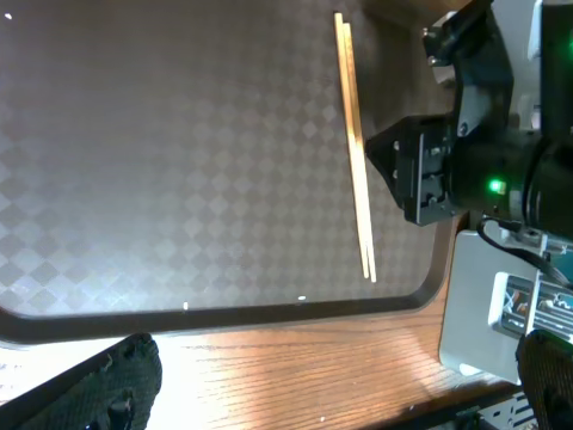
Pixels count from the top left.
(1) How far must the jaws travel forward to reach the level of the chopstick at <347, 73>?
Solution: roughly 0.295 m
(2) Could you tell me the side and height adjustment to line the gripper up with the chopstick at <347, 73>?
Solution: 0.011 m to the right / 0.034 m up
